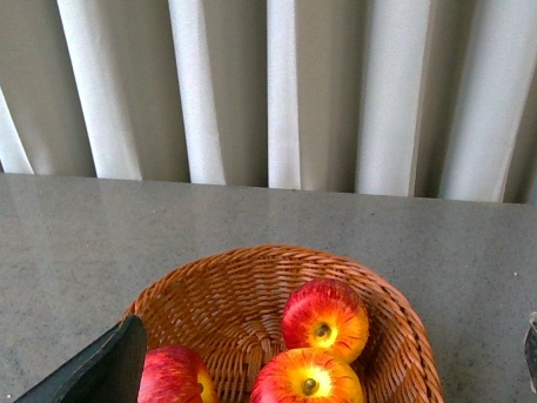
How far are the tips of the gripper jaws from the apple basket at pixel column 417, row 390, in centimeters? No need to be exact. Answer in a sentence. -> The apple basket at pixel column 417, row 390 is located 23cm from the end effector's fingertips.
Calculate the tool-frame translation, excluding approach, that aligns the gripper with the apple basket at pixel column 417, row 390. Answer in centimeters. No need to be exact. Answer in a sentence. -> The sideways and vertical offset from the gripper's axis to the apple basket at pixel column 417, row 390 is 8cm right and 17cm down.
